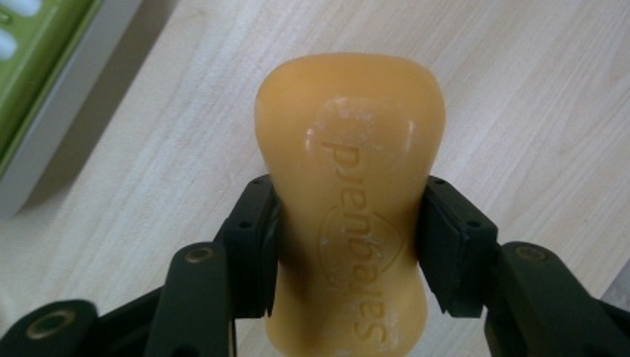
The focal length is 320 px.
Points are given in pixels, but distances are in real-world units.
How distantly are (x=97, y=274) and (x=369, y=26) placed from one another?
0.154m

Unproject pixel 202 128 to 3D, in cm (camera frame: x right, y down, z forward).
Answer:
(-4.5, -2.0, 13.1)

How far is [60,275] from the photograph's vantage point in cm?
12.9

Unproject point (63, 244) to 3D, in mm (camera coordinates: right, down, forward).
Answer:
(-101, 27, 129)

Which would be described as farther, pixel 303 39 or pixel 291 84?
pixel 303 39

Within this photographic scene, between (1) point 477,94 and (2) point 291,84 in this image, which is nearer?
(2) point 291,84

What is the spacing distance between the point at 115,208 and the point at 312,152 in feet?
0.329

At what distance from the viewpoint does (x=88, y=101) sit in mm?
125

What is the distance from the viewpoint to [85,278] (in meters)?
0.131

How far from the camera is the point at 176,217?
0.134 metres

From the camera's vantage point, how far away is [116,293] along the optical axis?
133 millimetres

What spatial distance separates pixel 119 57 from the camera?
0.124 meters

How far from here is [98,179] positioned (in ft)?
0.420

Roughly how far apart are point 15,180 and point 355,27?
0.135 metres

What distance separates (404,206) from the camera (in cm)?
8.0

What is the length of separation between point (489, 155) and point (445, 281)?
0.098 meters

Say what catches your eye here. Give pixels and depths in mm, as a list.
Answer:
- soap (349, 194): 75 mm

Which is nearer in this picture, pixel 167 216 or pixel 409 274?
pixel 409 274
